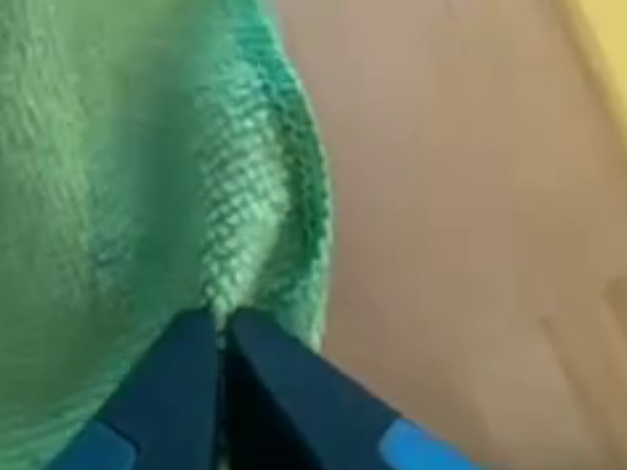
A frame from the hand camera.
Operator: I want to know how far the point at (197, 410) is from the camera. Answer in cm.
Robot: 7.6
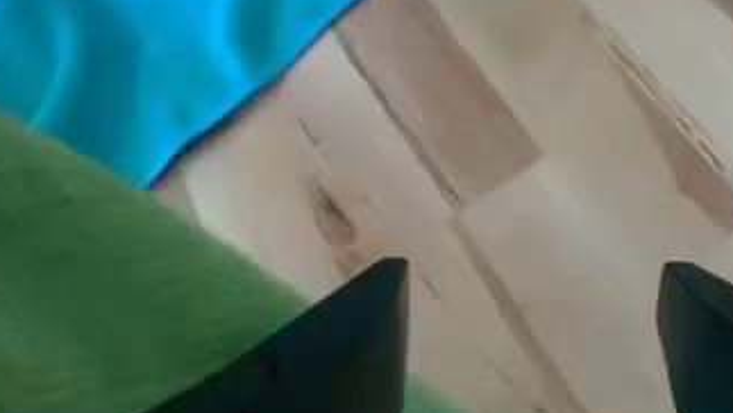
Operator: I want to know how far the point at (60, 73) is from the camera. Answer in cm.
Robot: 37.1
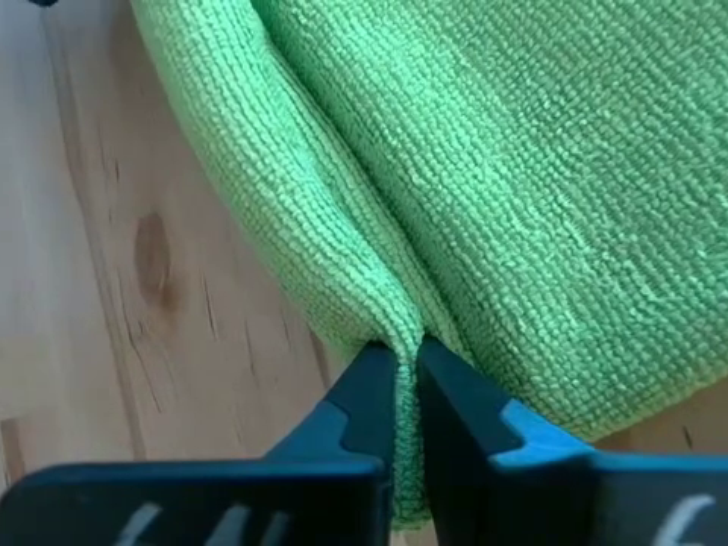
Operator: I want to know how far the point at (583, 366) is from the camera. Answer in cm.
Robot: 9.4
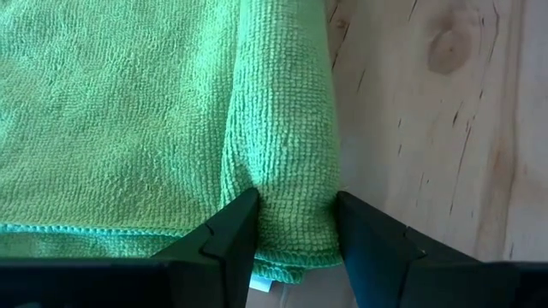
Operator: I want to know how far the point at (531, 115) is from the camera. Answer in cm.
Robot: 11.5
